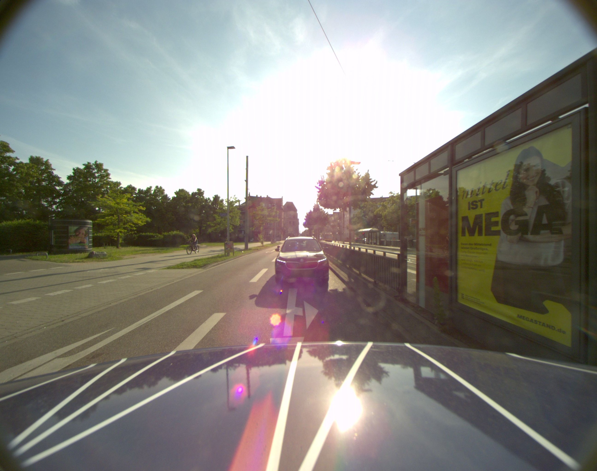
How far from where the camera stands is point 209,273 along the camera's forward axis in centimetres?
999

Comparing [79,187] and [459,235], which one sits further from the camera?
[79,187]

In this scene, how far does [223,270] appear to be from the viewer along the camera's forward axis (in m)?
10.9

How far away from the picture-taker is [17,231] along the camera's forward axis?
1666 centimetres

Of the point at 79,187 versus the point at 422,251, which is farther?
the point at 79,187

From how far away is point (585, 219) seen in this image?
1.46 metres

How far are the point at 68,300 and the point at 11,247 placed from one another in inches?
785

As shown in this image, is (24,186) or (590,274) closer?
(590,274)

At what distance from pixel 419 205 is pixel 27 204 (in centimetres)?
4422

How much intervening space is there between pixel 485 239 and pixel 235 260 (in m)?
14.6

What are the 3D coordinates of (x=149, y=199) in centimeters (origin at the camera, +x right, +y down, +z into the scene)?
(-3054, -770, 4252)

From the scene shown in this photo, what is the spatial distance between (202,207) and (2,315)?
49995 millimetres

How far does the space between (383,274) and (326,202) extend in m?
7.35

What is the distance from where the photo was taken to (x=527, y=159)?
6.18ft

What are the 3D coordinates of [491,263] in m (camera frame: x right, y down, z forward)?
(2.02, 0.26, 2.20)

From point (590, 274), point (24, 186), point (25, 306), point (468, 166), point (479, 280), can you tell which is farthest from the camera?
point (24, 186)

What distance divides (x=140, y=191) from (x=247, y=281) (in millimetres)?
43355

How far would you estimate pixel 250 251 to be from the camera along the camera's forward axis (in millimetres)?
21870

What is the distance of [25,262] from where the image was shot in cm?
1210

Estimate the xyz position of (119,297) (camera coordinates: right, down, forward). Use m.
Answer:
(-5.18, 1.72, 6.02)

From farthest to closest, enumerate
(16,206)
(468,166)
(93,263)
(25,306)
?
(16,206) → (93,263) → (25,306) → (468,166)

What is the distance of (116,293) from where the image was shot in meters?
6.33

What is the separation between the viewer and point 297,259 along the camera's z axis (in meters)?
6.48
